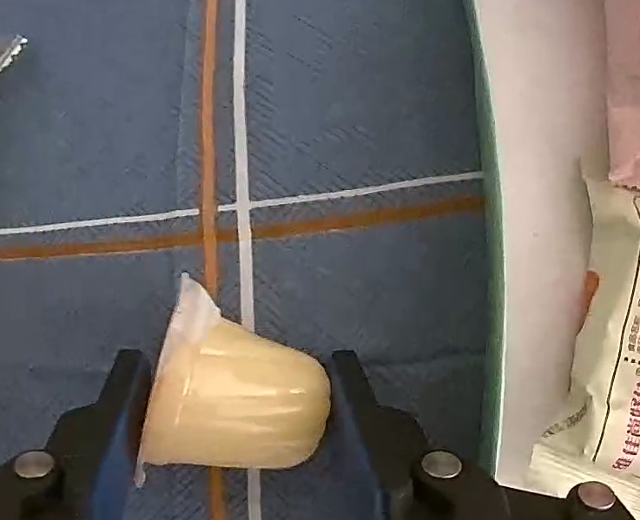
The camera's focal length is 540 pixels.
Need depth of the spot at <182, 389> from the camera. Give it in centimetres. Depth: 9.4 cm.
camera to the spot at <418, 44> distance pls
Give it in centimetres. Roughly 14.3 cm.
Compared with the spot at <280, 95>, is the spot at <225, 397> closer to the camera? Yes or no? Yes
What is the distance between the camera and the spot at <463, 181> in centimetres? The spot at <463, 181> sits about 13.5 cm away.
